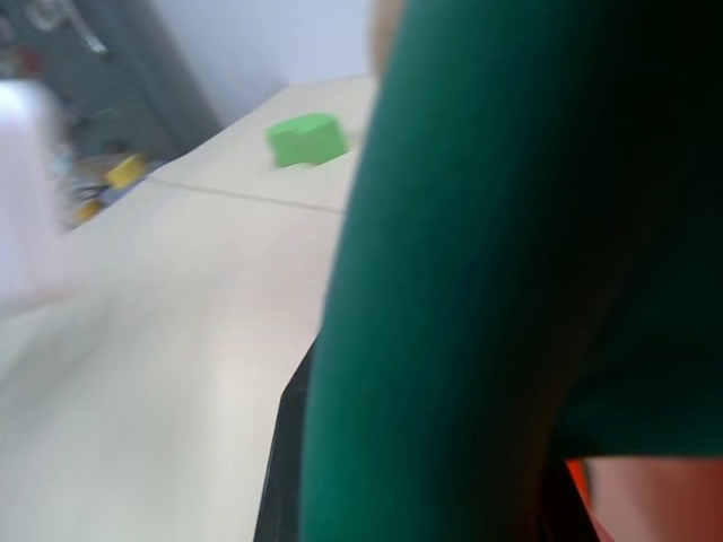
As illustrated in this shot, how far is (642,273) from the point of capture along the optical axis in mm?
62

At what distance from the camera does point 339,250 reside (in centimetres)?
6.3

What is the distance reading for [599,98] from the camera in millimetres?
51

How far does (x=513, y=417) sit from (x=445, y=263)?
2.3 centimetres

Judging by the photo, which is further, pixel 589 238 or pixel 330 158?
pixel 330 158

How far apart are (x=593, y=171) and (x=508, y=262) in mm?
15

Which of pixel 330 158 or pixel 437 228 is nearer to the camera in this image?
pixel 437 228

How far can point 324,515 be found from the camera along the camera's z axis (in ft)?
0.200

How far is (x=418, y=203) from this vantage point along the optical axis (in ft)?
0.186

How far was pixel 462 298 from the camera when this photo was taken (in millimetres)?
56

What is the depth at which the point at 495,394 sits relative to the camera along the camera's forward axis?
0.192ft

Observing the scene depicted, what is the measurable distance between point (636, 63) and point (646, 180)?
0.046 ft

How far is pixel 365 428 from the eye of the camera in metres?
0.060

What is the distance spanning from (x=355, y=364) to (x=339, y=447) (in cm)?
1.2

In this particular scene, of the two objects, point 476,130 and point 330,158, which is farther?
point 330,158

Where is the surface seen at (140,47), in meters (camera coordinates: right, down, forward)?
(-0.417, -0.434, 0.856)

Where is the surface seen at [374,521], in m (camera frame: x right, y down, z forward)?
(0.003, 0.033, 0.059)

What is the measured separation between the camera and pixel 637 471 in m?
0.146

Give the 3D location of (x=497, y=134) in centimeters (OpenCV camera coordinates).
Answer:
(1.7, -1.6, 5.3)
